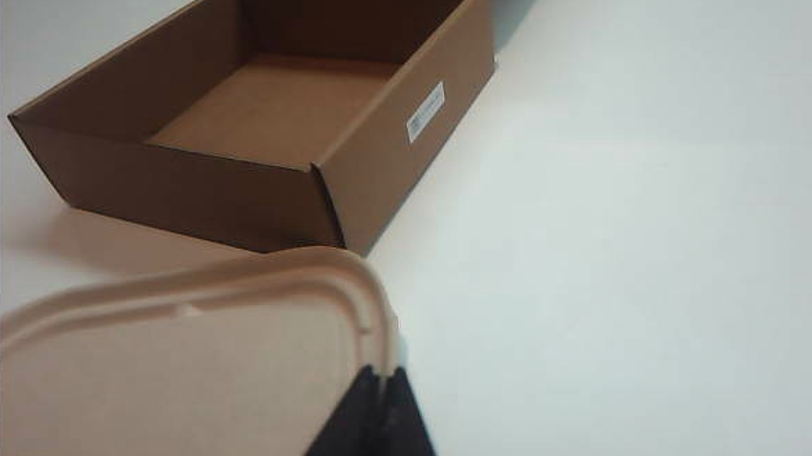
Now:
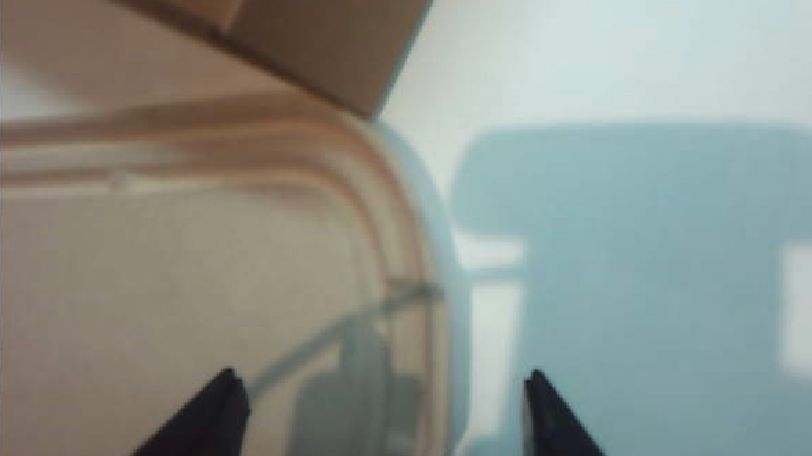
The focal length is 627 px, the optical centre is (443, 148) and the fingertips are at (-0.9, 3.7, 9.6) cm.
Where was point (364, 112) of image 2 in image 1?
[357, 252]
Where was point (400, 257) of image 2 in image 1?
[368, 318]
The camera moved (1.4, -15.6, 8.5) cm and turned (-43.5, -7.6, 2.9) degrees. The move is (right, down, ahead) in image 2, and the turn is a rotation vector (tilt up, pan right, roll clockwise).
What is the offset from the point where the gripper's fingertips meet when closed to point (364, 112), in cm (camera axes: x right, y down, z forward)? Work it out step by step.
In image 1: (357, 252)
Lens distortion: small
Corrected for the turn = (357, 252) rotated by (43.5, 7.6, -2.9) degrees = (429, -272)
Shift in y = -272 - 112 = -384 px
Pixels from centre = -272 - 148 = -420 px
Depth = (focal length * move down - pixels from centre * move ahead) / shift = (627 * (-15.6) - (-420) * 8.5) / (-384) = (-9781.2 - (-3570)) / (-384) = -6211.2 / (-384) = 16.2 cm
Right of the camera = (x - centre x) * depth / focal length = (364 - 443) * 16.2 / 627 = -2.0 cm
Down from the camera = (y - centre y) * depth / focal length = (112 - 148) * 16.2 / 627 = -0.9 cm
From the fingertips = (right, down, depth) - fingertips = (-2.0, -0.9, 16.2) - (-0.9, 3.7, 9.6) = (-1.1, -4.6, 6.6) cm
Between the fingers? no
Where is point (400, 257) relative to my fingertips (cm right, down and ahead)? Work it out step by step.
In image 1: (368, 318)
Lens distortion: small
Corrected for the turn = (368, 318) rotated by (43.5, 7.6, -2.9) degrees = (449, -188)
Shift in y = -188 - 257 = -445 px
Pixels from centre = -188 - 148 = -336 px
Depth = (focal length * move down - pixels from centre * move ahead) / shift = (627 * (-15.6) - (-336) * 8.5) / (-445) = (-9781.2 - (-2856)) / (-445) = -6925.2 / (-445) = 15.6 cm
Right of the camera = (x - centre x) * depth / focal length = (400 - 443) * 15.6 / 627 = -1.1 cm
Down from the camera = (y - centre y) * depth / focal length = (257 - 148) * 15.6 / 627 = 2.7 cm
From the fingertips = (right, down, depth) - fingertips = (-1.1, 2.7, 15.6) - (-0.9, 3.7, 9.6) = (-0.2, -1.0, 6.0) cm
Between the fingers? no
